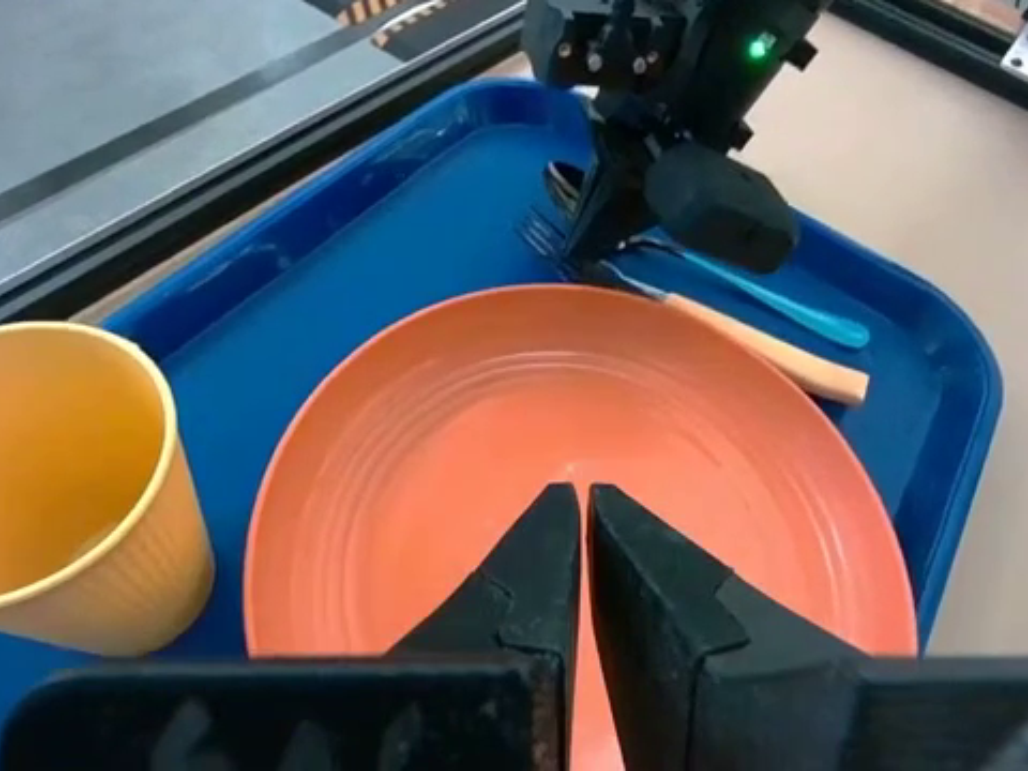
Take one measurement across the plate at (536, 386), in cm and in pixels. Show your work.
True span ~ 25.9 cm
Edge pixels: (268, 470), (862, 470)
Span in the image = 862 - 268 = 594 px
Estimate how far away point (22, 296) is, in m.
0.346
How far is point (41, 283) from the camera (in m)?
0.351
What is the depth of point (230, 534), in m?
0.305
